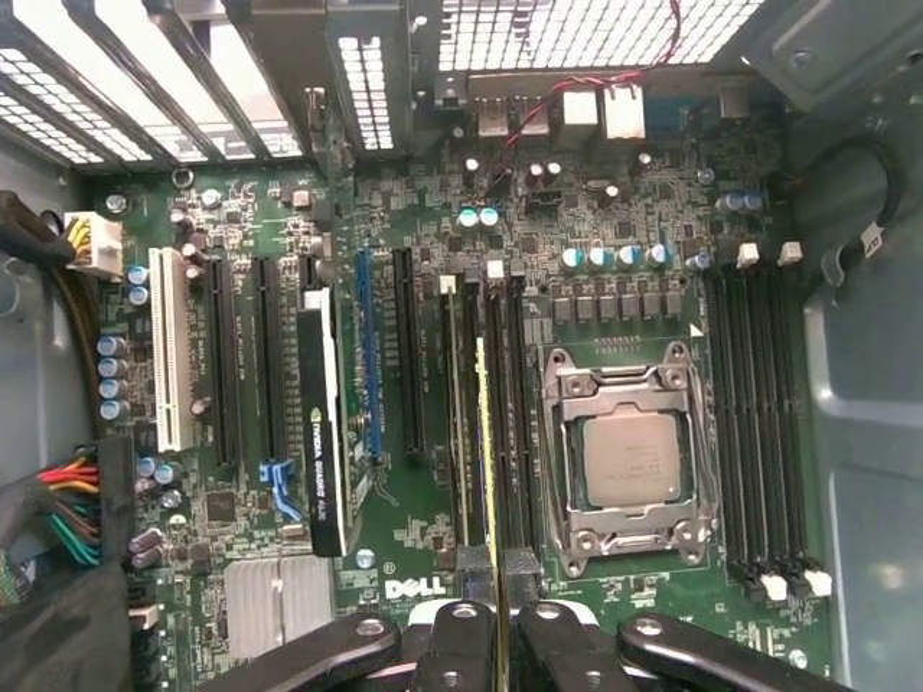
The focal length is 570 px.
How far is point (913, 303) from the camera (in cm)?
21.5
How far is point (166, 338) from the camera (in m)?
0.240
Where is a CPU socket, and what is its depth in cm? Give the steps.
Position in the image: (628, 462)
Edge pixels: (626, 367), (633, 553)
Size in pixels = √((633 - 626)² + (553 - 367)²) = 186 px
Real size ≈ 8.4 cm
Distance = focal length · real size / size in pixels = 570 · 8.4 / 186 = 25.7 cm
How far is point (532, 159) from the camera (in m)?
0.260
